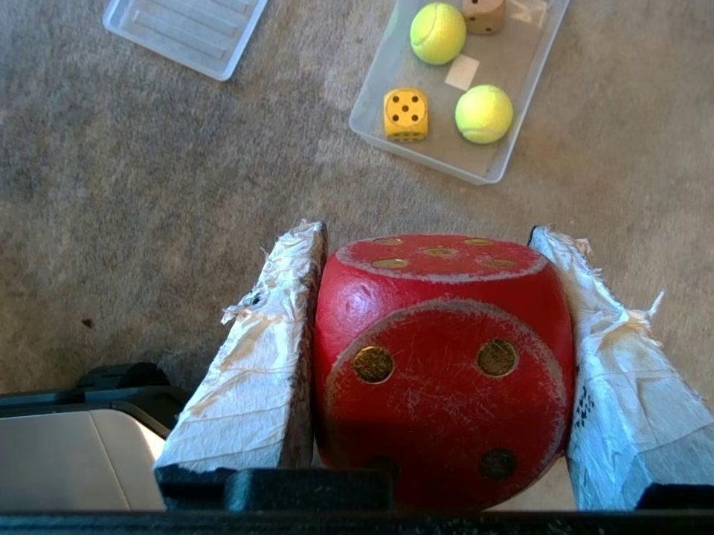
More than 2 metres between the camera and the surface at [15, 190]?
No.
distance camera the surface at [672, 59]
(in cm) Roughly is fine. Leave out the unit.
58
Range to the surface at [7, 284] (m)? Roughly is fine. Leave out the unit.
0.66
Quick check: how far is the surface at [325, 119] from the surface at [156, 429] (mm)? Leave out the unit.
417
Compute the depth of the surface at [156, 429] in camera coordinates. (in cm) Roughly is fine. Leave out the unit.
37
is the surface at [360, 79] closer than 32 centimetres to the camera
No.
